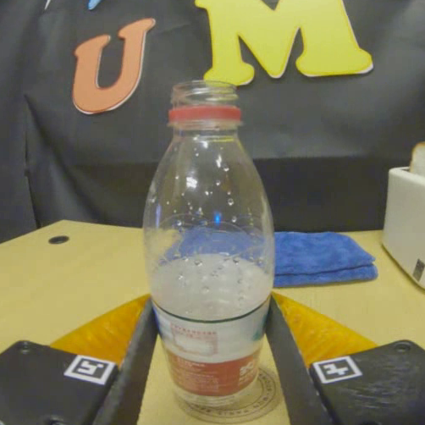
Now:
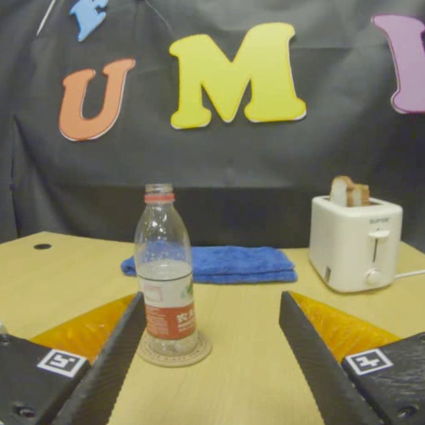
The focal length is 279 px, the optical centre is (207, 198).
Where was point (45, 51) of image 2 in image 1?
[54, 25]
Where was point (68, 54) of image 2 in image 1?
[78, 24]
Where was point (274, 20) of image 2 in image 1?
out of view
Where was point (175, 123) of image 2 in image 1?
[211, 83]
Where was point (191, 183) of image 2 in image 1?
hidden
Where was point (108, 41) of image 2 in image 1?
[123, 4]
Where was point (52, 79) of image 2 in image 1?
[63, 51]
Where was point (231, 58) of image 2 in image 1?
[272, 6]
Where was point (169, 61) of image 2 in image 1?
[196, 15]
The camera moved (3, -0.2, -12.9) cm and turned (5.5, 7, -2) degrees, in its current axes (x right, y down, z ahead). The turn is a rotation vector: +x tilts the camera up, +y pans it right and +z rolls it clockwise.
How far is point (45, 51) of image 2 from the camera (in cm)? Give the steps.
Same point in image 1: (54, 25)
Lens distortion: too large to triangulate
Depth by eye ≈ 86.5 cm
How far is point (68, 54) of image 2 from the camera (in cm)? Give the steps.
Same point in image 1: (78, 24)
Lens distortion: too large to triangulate
Depth by eye ≈ 83.2 cm
